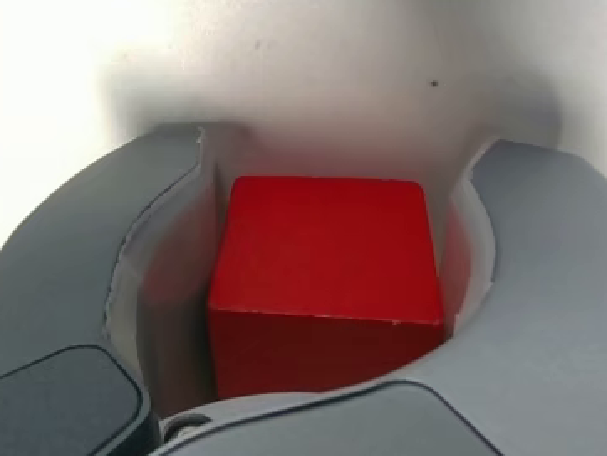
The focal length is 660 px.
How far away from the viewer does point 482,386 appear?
0.211 ft

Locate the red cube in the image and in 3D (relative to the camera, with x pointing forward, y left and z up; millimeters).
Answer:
[324,285], at (114, -3, -10)

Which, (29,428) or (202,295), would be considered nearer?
(29,428)

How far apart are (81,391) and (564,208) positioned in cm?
6.4

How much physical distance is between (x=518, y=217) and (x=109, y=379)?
0.178ft

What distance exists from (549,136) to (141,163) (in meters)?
0.079

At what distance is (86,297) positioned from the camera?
8.0 centimetres

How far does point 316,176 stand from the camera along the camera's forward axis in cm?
14.2

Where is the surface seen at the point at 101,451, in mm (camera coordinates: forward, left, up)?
(64, 20, -22)

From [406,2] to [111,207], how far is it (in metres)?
0.063

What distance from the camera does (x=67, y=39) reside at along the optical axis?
123 mm

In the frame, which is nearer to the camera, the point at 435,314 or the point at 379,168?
the point at 435,314

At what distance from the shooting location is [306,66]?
126mm

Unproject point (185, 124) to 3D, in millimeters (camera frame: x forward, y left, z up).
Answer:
(135, 25, 22)

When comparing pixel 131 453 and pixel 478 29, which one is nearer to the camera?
pixel 131 453

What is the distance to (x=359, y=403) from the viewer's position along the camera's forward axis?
6.3 centimetres

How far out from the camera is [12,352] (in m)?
0.073

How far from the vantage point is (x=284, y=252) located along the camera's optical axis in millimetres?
120
